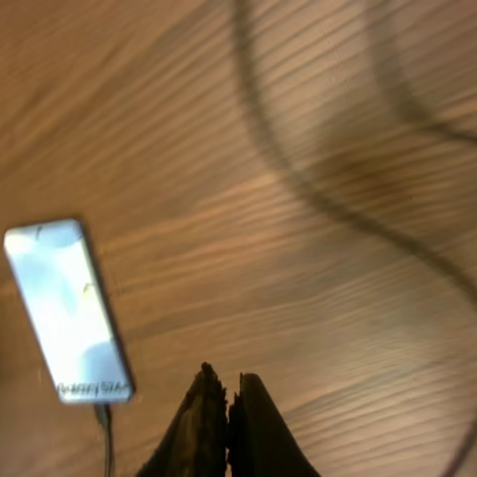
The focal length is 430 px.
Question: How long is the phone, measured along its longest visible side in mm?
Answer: 159

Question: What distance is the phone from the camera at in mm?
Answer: 341

